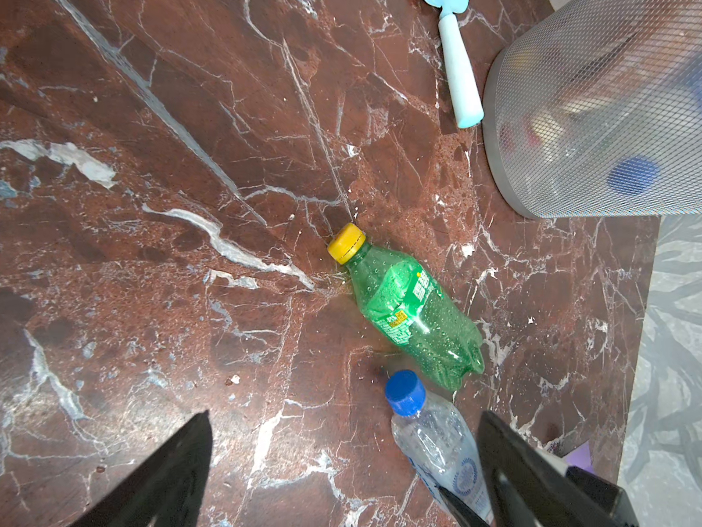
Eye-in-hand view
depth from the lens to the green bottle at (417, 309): 0.22m
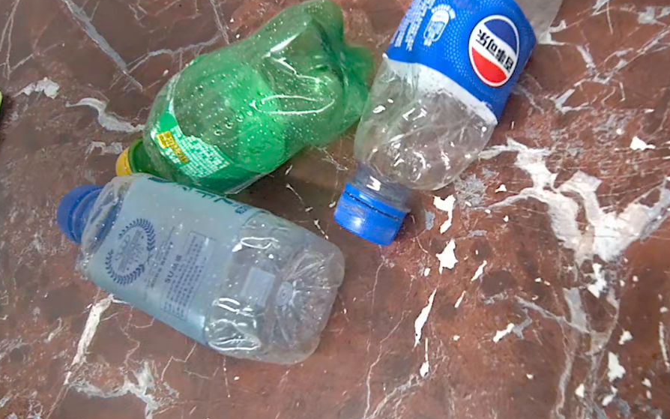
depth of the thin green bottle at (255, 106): 0.24m
